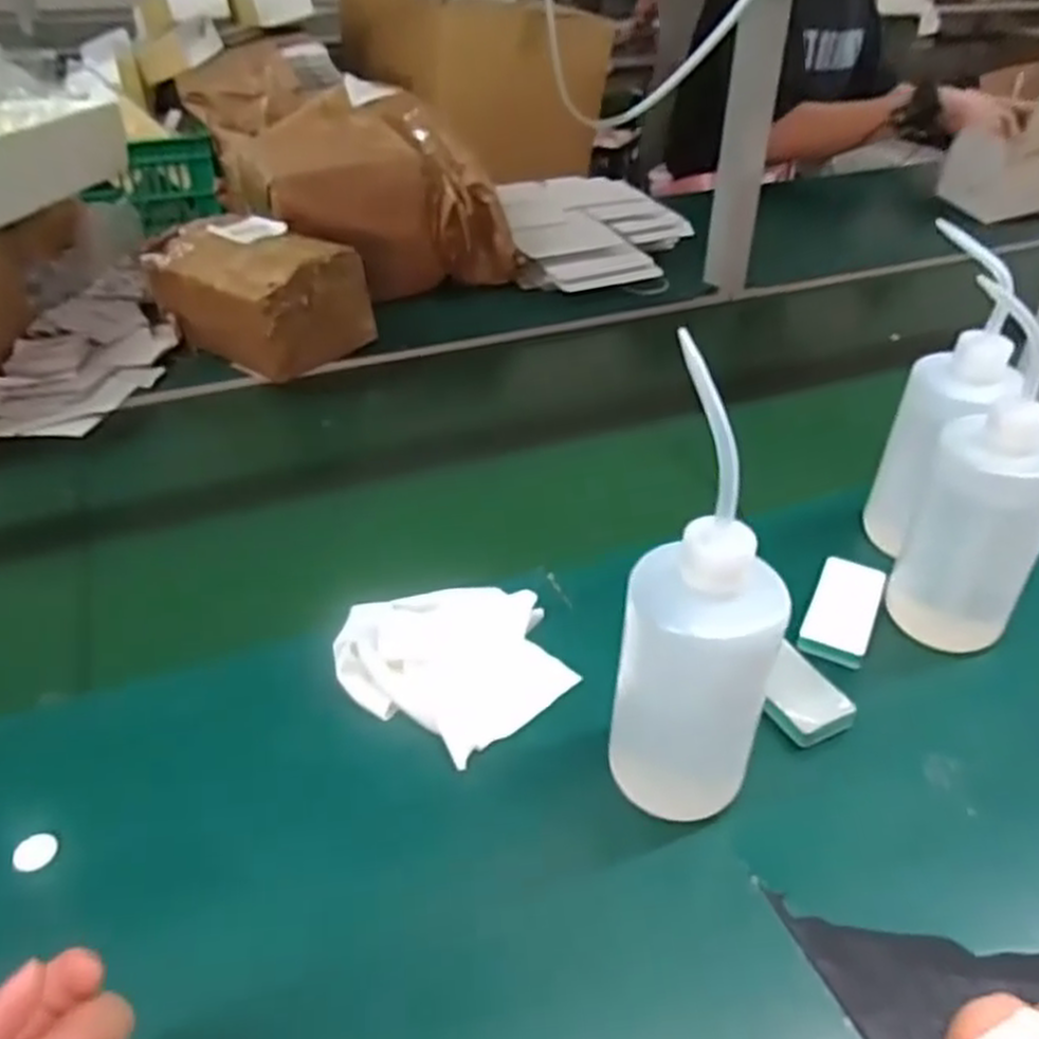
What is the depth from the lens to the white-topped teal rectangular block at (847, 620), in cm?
57.8
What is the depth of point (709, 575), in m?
0.373
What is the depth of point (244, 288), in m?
0.860
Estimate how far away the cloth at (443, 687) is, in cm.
52.8
